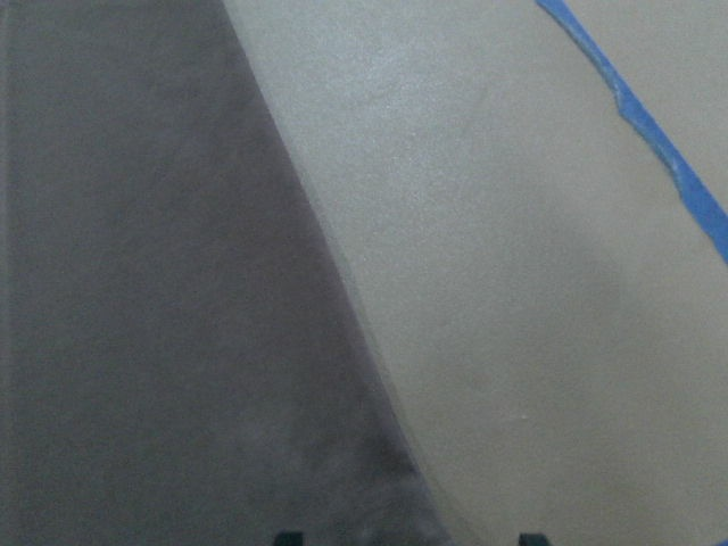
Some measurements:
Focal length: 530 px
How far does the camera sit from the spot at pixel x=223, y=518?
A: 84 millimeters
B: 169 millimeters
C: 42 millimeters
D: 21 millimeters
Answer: B
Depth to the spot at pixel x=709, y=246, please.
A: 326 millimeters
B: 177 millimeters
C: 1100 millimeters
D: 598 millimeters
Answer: B
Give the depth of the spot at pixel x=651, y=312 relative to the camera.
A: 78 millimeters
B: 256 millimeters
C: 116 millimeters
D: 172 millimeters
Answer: D
